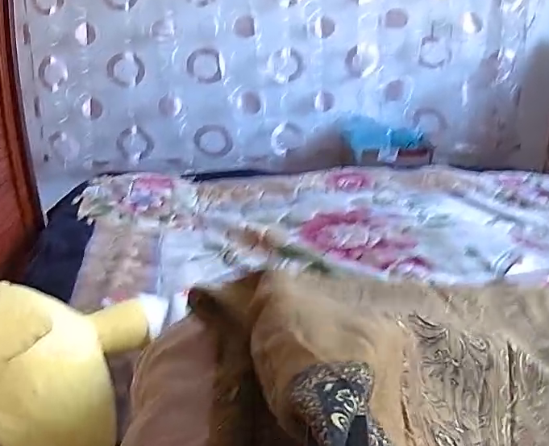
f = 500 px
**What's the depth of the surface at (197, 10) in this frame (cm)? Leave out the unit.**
181

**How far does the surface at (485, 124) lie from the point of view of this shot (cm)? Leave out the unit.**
205

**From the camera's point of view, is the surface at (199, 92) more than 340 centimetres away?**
No.

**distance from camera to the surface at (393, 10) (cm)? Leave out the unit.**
186

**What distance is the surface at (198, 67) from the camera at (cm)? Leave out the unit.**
190

